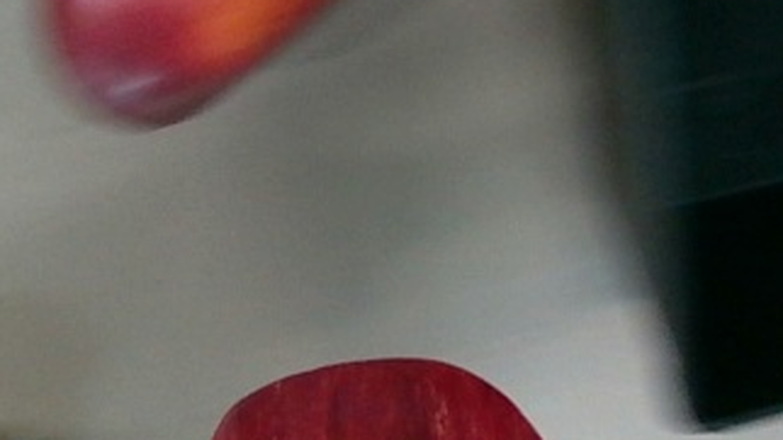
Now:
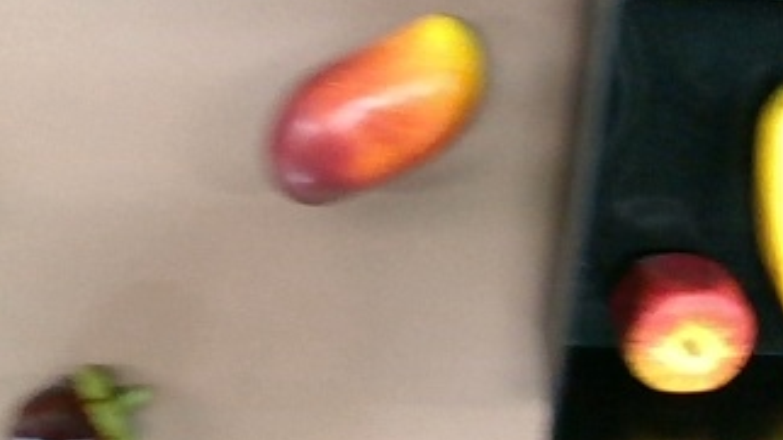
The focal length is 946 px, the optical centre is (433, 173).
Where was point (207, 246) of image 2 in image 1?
[45, 227]
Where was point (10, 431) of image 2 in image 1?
out of view
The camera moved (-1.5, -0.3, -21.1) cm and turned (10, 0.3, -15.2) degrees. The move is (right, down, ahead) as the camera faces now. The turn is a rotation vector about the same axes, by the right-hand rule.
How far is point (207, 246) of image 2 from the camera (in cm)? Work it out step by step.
In image 1: (45, 227)
Lens distortion: small
Corrected for the turn = (45, 227) rotated by (-10, -0.3, 15.2) degrees = (10, 287)
Parallax in x = 10 - 207 = -197 px
Pixels from centre = 10 - 433 = -423 px
Depth = (focal length · move right - pixels from centre · move ahead) / parallax = (946 · (-1.5) - (-423) · (-21.1)) / (-197) = (-1419 - 8925.3) / (-197) = -10344.3 / (-197) = 52.5 cm
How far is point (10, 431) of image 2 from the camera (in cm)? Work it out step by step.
In image 1: out of view, so can't triangulate
Depth ≈ 51.1 cm
